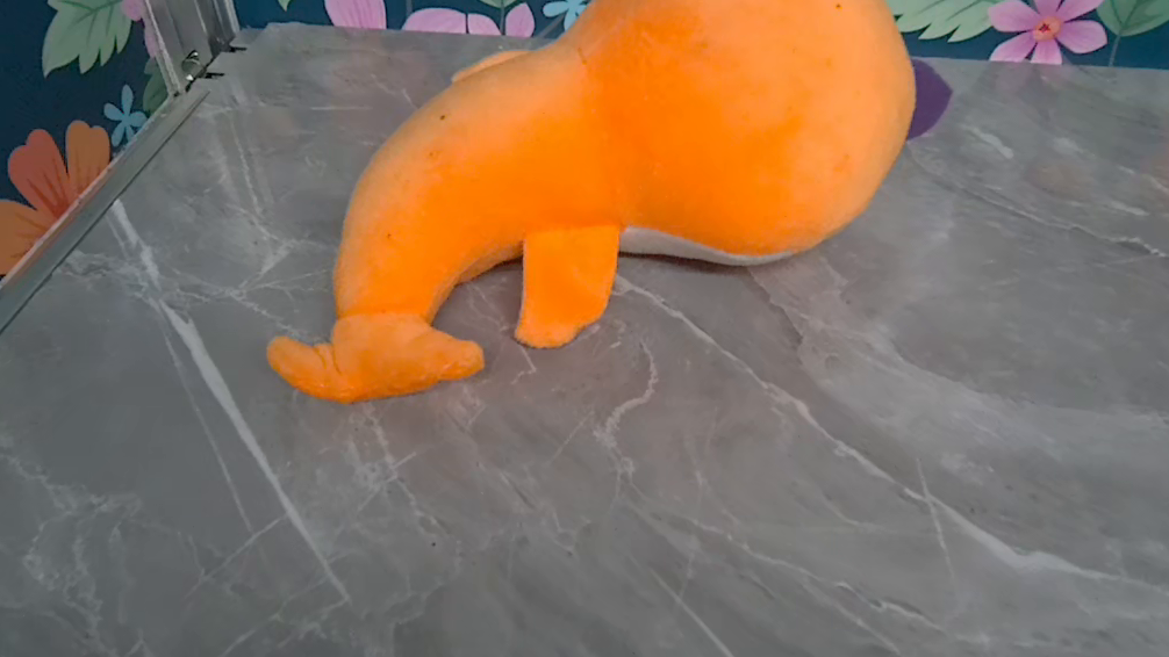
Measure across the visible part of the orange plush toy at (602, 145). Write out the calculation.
Actual span ≈ 18.4 cm
Edges: (341, 248), (896, 30)
Span in pixels = √((896 − 341)² + (248 − 30)²) = 596 px
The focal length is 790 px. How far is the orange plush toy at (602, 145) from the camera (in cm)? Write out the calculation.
Depth = focal length × actual span ÷ span in pixels = 790 × 18.4 ÷ 596 = 24.4 cm
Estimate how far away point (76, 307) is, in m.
0.278
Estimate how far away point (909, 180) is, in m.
0.331
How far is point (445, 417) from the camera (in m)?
0.239
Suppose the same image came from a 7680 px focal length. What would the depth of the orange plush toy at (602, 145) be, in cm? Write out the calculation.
Depth = focal length × actual span ÷ span in pixels = 7680 × 18.4 ÷ 596 = 237.1 cm
